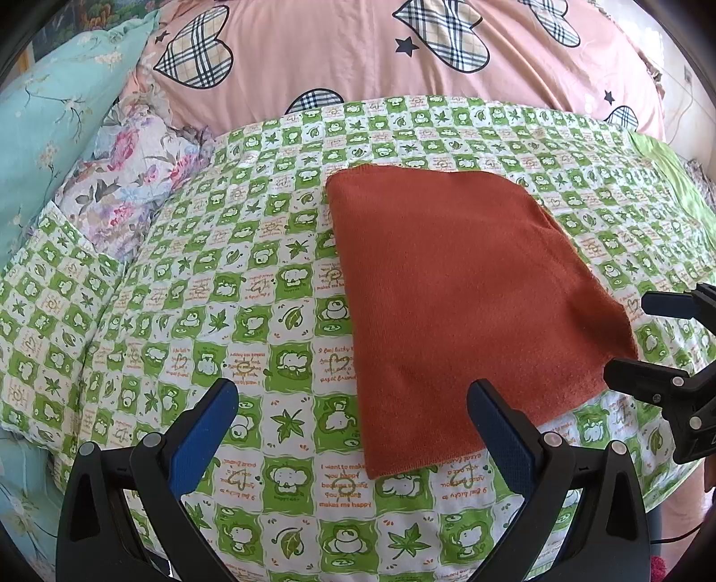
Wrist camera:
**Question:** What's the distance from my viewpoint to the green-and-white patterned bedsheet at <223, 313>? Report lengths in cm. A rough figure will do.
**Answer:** ~26 cm.

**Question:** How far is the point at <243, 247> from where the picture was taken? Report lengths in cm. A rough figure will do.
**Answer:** ~31 cm.

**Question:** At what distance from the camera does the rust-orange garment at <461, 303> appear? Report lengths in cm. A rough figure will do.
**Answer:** ~19 cm.

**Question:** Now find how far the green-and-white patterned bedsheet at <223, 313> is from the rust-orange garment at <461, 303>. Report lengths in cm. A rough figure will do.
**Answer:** ~22 cm.

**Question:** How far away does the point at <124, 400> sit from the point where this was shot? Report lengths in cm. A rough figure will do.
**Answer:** ~21 cm.

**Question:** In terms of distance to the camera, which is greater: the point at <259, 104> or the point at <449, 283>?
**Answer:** The point at <259, 104>.

